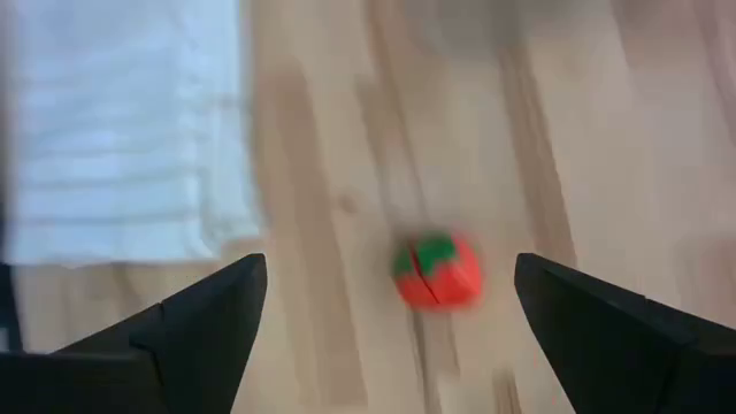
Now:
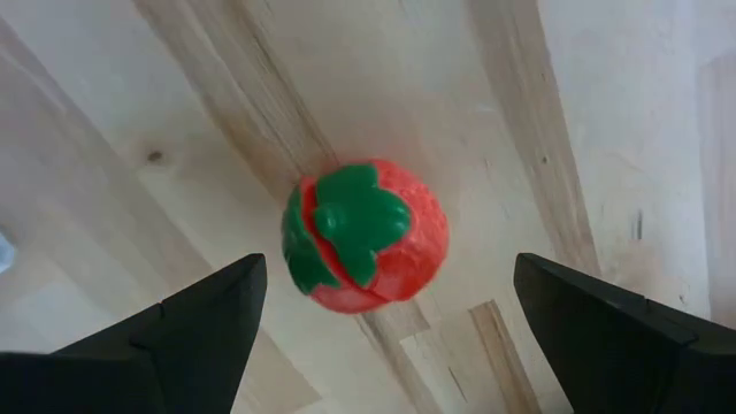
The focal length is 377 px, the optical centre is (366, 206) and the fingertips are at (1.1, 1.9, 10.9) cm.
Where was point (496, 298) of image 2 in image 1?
[512, 369]
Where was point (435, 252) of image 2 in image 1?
[469, 281]
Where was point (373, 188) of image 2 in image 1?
[445, 239]
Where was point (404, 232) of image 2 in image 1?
[455, 264]
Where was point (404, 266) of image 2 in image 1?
[451, 283]
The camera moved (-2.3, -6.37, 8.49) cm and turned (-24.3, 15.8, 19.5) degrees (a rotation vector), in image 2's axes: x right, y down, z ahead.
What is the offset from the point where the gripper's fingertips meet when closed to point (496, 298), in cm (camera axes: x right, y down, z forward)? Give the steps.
In image 1: (512, 369)
Lens distortion: small
With the camera's turn undone = (512, 369) rotated by (24.3, -15.8, -19.5) degrees = (411, 164)
Parallax in y = 164 − 298 = -134 px
Pixels from centre = 164 − 206 = -42 px
Depth = (focal length × move down − pixels from centre × move ahead) ÷ parallax = (377 × (-6.37) − (-42) × 8.49) ÷ (-134) = (-2401.49 − (-356.58)) ÷ (-134) = -2044.91 ÷ (-134) = 15.3 cm
Right of the camera = (x − centre x) × depth ÷ focal length = (496 − 366) × 15.3 ÷ 377 = 5.3 cm
Down from the camera = (y − centre y) × depth ÷ focal length = (298 − 206) × 15.3 ÷ 377 = 3.7 cm
Offset = (right, down, depth) − fingertips = (5.3, 3.7, 15.3) − (1.1, 1.9, 10.9) = (4.2, 1.8, 4.4) cm
Between the fingers? no
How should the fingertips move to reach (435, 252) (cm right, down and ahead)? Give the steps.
In image 1: (469, 281)
Lens distortion: small
With the camera's turn undone = (469, 281) rotated by (24.3, -15.8, -19.5) degrees = (355, 100)
Parallax in y = 100 − 252 = -152 px
Pixels from centre = 100 − 206 = -106 px
Depth = (focal length × move down − pixels from centre × move ahead) ÷ parallax = (377 × (-6.37) − (-106) × 8.49) ÷ (-152) = (-2401.49 − (-899.94)) ÷ (-152) = -1501.55 ÷ (-152) = 9.9 cm
Right of the camera = (x − centre x) × depth ÷ focal length = (435 − 366) × 9.9 ÷ 377 = 1.8 cm
Down from the camera = (y − centre y) × depth ÷ focal length = (252 − 206) × 9.9 ÷ 377 = 1.2 cm
Offset = (right, down, depth) − fingertips = (1.8, 1.2, 9.9) − (1.1, 1.9, 10.9) = (0.7, -0.7, -1.0) cm
Between the fingers? yes
